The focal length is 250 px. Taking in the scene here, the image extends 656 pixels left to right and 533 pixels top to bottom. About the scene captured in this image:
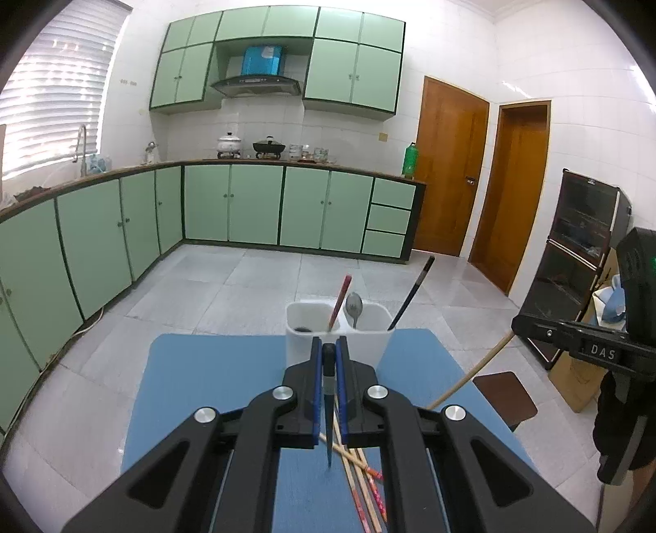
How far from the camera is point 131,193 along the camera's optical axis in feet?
3.910

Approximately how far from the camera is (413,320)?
1.521 metres

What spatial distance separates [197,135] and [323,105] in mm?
1414

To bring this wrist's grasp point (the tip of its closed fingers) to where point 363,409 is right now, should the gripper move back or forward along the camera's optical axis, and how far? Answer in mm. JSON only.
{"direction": "back", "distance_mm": 61}

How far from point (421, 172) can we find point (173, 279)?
2.574 m

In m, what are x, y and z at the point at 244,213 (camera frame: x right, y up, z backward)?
(-0.736, 0.572, -2.072)

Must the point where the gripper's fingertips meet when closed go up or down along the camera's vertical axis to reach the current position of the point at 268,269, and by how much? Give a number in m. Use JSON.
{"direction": "up", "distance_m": 0.104}

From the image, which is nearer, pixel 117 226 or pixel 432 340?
pixel 432 340

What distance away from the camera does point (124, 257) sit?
121.4cm

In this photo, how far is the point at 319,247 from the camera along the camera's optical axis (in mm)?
2243

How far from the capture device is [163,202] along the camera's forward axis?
164.4 centimetres

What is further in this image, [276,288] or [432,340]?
[276,288]

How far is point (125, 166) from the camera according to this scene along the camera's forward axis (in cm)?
154.3

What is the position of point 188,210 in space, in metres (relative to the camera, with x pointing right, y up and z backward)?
(-1.292, 0.632, -2.019)

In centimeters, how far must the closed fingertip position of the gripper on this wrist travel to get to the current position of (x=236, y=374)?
30.5

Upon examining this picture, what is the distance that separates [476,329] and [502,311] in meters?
0.552

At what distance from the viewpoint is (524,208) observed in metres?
1.917

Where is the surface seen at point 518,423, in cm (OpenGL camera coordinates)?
(64.7, -49.1, -56.0)

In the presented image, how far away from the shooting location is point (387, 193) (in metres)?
2.023

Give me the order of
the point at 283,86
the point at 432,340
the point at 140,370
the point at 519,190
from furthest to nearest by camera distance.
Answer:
the point at 519,190 > the point at 283,86 > the point at 140,370 > the point at 432,340

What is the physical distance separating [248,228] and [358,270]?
3.400ft

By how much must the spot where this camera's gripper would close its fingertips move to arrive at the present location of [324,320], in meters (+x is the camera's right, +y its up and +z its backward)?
(-0.006, -0.026, -0.236)

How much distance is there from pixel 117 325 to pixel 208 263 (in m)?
0.941

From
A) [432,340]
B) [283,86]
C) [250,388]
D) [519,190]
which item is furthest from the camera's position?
[519,190]

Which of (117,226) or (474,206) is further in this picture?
(474,206)

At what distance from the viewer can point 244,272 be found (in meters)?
1.805

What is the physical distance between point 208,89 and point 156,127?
733mm
